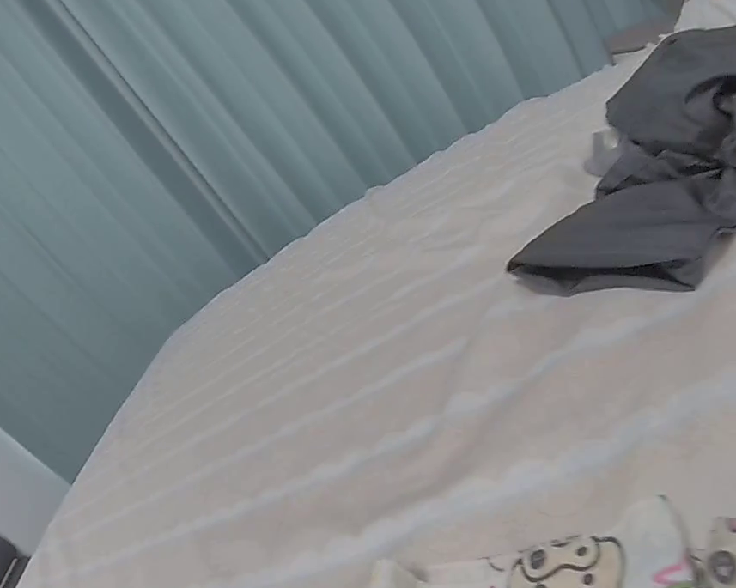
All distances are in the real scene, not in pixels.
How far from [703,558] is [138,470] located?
66.0 cm

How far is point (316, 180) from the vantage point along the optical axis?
146.5 centimetres

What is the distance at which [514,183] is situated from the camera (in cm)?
57.3

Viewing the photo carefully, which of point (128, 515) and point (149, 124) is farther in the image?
point (149, 124)

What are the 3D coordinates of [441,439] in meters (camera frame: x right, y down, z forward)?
(0.045, 0.085, 0.253)

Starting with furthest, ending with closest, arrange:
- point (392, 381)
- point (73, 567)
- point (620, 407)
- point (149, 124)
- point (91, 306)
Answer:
point (91, 306) → point (149, 124) → point (73, 567) → point (392, 381) → point (620, 407)

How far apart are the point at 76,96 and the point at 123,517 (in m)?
1.450

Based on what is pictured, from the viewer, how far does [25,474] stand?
5.851ft

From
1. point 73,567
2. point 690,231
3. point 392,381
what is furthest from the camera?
point 73,567

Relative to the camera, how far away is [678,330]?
8.46 inches

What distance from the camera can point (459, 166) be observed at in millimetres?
868

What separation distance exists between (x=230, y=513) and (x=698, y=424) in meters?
0.336

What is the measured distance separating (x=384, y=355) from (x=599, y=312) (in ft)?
0.622

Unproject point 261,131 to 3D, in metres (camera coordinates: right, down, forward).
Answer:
(-0.327, -0.515, 1.410)

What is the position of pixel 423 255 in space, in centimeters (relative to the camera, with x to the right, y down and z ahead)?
(6.6, -4.7, 54.3)

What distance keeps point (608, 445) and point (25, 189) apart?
75.70 inches

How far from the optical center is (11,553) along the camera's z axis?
1.489m

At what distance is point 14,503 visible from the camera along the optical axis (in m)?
1.644

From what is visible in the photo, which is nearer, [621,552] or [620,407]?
[621,552]

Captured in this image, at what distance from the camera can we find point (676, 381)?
187 millimetres

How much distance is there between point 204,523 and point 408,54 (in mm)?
1379

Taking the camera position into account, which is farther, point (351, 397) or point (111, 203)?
point (111, 203)

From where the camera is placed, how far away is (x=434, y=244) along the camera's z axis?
55.4 cm
